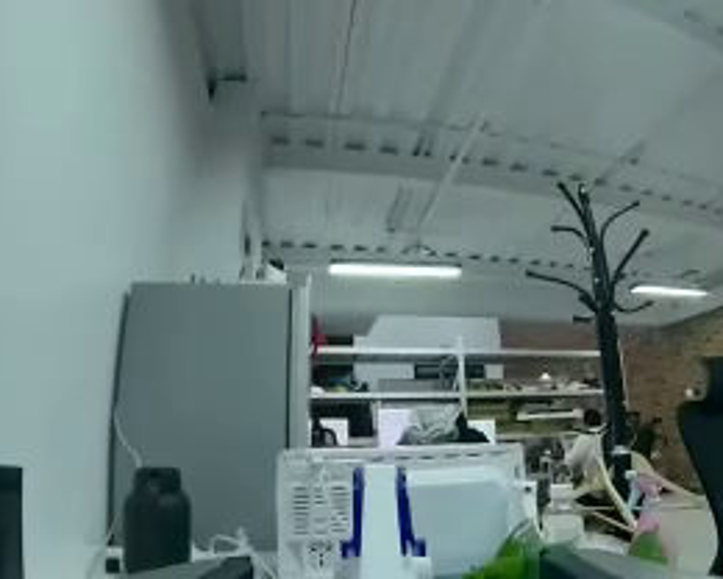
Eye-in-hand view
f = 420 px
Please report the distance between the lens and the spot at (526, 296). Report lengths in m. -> 3.88 meters
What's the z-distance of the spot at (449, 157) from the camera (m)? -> 2.72 meters
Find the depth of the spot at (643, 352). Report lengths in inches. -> 176 inches
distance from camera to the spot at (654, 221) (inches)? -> 119 inches
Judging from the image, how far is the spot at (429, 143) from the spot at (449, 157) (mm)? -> 192 millimeters
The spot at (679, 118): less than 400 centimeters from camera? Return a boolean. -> true
